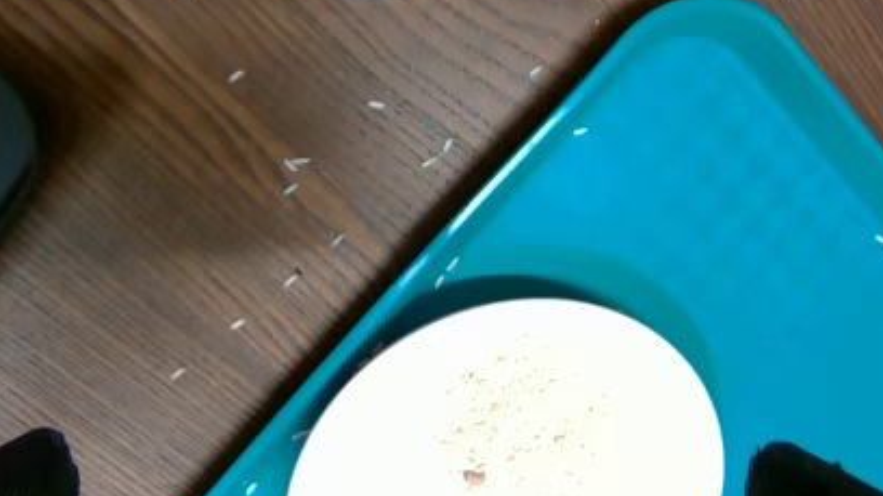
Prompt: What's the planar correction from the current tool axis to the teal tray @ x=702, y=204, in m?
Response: 0.121 metres right; 0.051 metres down

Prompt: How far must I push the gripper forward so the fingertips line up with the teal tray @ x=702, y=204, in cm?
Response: about 19.6 centimetres

